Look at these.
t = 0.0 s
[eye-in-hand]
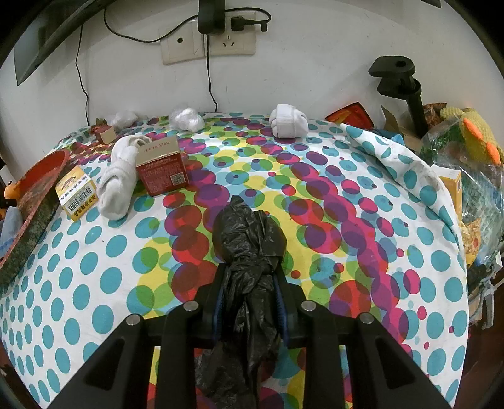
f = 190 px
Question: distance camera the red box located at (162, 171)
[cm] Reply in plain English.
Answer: Around 16.6 cm.

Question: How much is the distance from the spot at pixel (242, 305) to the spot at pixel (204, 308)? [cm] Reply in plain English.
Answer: The distance is about 2.2 cm.

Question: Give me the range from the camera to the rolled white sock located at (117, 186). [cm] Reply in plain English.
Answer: Looks like 14.5 cm.

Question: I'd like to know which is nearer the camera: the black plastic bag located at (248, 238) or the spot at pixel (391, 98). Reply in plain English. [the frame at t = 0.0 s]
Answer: Going with the black plastic bag located at (248, 238).

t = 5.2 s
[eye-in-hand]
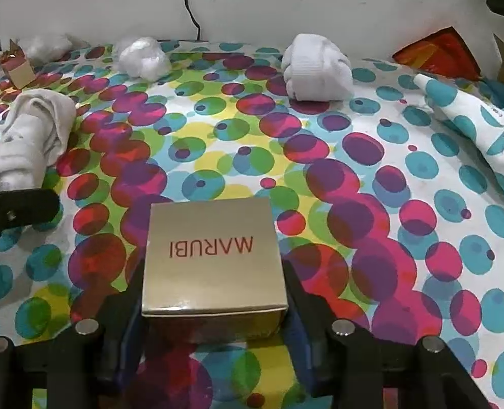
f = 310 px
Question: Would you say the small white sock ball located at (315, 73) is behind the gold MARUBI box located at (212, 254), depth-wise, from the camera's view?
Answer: Yes

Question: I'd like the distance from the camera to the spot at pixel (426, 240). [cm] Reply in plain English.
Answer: It's roughly 14.6 cm from the lens.

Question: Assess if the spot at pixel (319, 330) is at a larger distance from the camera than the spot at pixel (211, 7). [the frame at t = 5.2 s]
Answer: No

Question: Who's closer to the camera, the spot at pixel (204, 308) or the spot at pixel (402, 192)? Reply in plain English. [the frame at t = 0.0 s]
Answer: It's the spot at pixel (204, 308).

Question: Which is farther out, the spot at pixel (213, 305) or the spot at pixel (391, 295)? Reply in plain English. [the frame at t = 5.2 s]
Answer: The spot at pixel (391, 295) is deeper.

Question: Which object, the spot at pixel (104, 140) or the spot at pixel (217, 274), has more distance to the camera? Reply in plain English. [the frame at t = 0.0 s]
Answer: The spot at pixel (104, 140) sits farther back.

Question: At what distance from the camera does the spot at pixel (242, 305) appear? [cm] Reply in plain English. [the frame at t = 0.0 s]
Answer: I'd say 9.0 cm.

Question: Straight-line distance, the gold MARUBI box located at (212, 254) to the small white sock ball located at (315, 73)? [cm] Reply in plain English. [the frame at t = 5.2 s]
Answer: Estimated: 14.8 cm.

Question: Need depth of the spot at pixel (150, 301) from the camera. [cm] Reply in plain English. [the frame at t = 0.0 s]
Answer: 11.6 cm or so.

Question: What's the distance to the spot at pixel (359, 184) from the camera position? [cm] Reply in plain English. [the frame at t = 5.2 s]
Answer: The depth is 17.1 cm.

